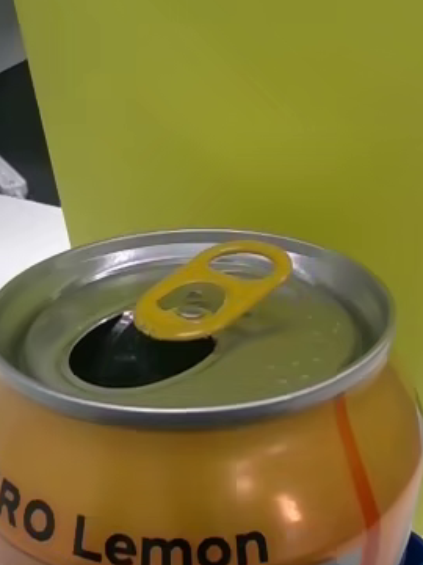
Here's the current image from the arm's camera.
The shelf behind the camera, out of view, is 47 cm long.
If I drew a straight line from the spot at (267, 18) to the can located at (196, 482), how long would it be (inches)? Round it. ~3 inches
I want to know how far the can located at (196, 482) is from the camera. Measure in inches. Round it. ~3 inches
What distance separates the spot at (140, 482) from the camera (inches)? Round it. ~3 inches
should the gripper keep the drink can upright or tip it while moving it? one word Upright
The point located at (307, 13) is less than 2.1 inches from camera, true? Answer yes or no. no
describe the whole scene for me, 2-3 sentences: An orange can with a silver lid and a yellow pull tab fills the lower part of the view, and its mouth is open. Dark lettering on its side includes the word "Lemon". Behind it is a large plain yellow-green surface, with a white area and a dark area at the left edge.
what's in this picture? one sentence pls A close-up of the top of an opened orange drink can with a yellow pull tab, in front of a yellow-green surface.
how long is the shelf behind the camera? The shelf behind the camera is 47 cm long.
